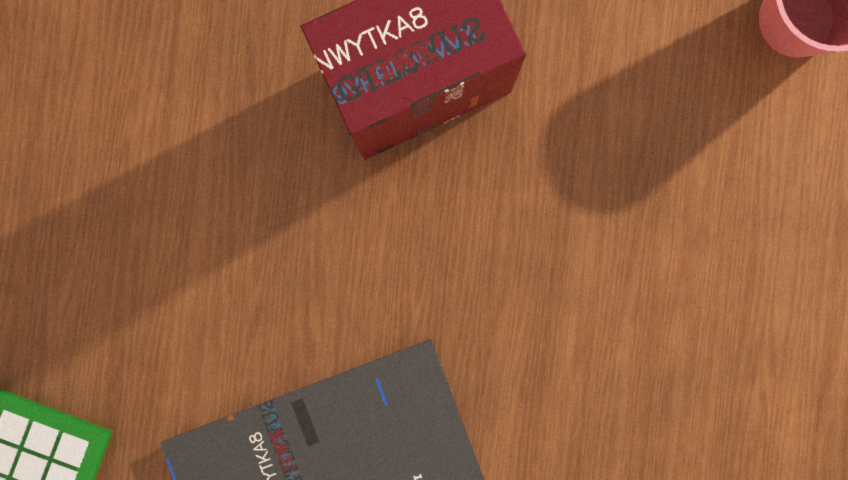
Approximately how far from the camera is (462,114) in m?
1.061

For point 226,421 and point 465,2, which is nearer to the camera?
point 465,2

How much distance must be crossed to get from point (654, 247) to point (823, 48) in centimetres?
16.9

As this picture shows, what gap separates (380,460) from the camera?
1.048 metres

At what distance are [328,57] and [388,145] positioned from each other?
158mm

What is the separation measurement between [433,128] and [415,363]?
0.142m

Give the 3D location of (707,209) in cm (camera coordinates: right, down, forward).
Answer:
(17.1, -1.8, 106.5)

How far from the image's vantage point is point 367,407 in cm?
104.9

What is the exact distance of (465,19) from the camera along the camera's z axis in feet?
2.915

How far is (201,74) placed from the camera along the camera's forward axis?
3.505 feet

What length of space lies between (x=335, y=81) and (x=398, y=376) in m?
0.230

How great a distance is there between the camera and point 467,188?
41.96 inches

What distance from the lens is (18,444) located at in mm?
1046

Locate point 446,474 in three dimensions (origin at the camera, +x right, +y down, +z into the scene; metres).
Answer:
(0.013, 0.139, 1.048)

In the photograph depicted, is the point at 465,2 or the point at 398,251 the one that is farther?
the point at 398,251

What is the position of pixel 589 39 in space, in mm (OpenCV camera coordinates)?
(100, -121, 1067)

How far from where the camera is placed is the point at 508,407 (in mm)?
1062

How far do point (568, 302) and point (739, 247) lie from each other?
10.8cm

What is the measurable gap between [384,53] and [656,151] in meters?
0.242

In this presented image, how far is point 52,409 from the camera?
1055 mm
